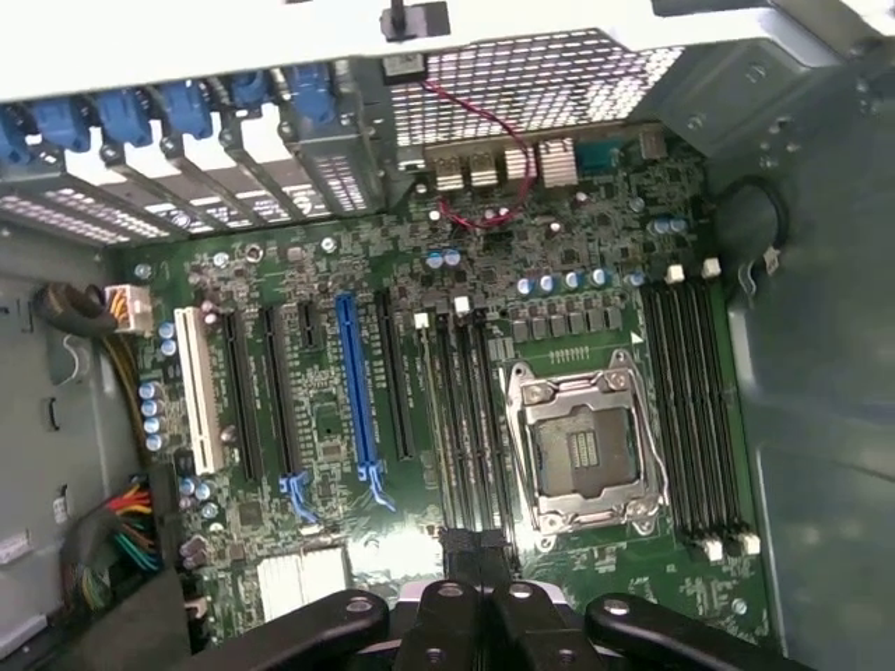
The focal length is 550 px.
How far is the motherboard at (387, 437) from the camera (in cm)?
30.0
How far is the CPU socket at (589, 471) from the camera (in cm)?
29.6
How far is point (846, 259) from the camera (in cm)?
21.8
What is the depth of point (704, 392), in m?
0.302
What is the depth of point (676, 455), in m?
0.301
